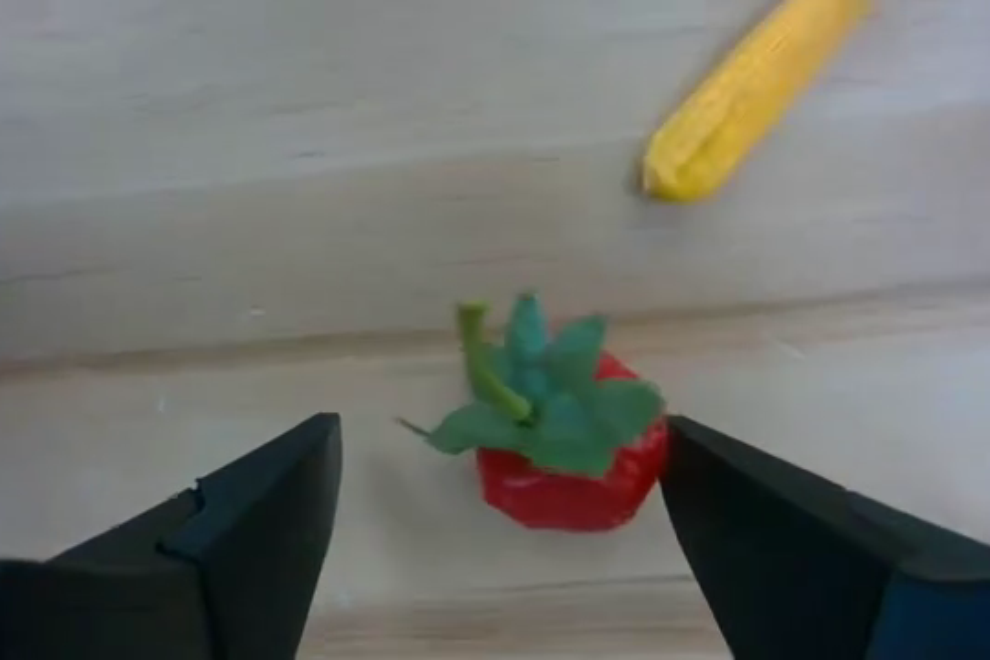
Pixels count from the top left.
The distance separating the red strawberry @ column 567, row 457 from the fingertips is 2.0 centimeters.
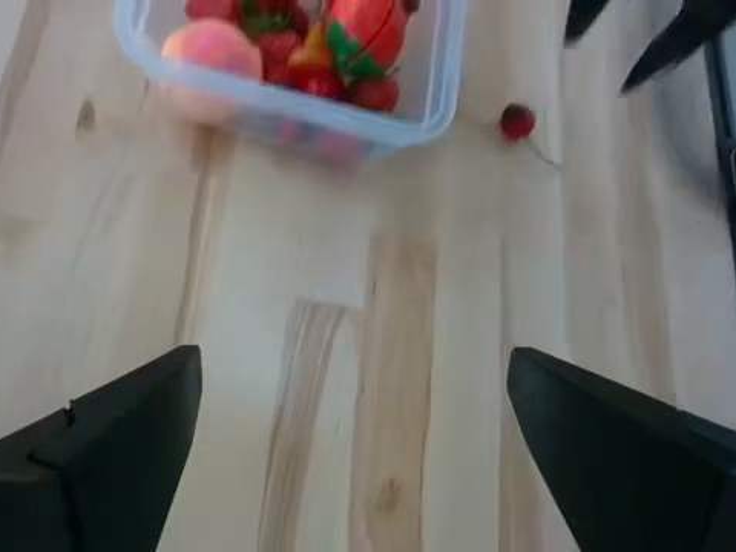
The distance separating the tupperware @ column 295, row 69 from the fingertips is 21.4 centimeters.
